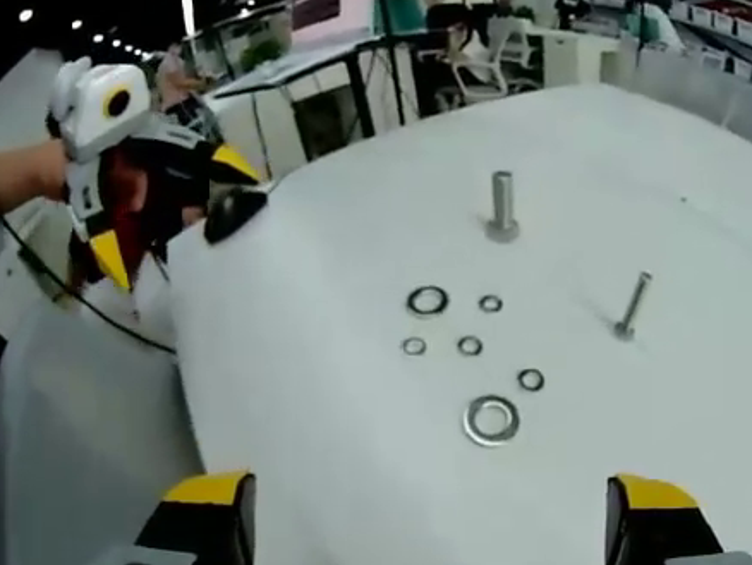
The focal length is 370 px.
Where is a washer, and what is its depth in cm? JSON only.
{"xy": [488, 400], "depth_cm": 23.1}
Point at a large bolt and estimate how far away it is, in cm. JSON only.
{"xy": [502, 229], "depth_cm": 33.3}
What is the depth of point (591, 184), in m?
0.398
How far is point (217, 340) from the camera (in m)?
0.307
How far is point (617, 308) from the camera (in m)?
0.265
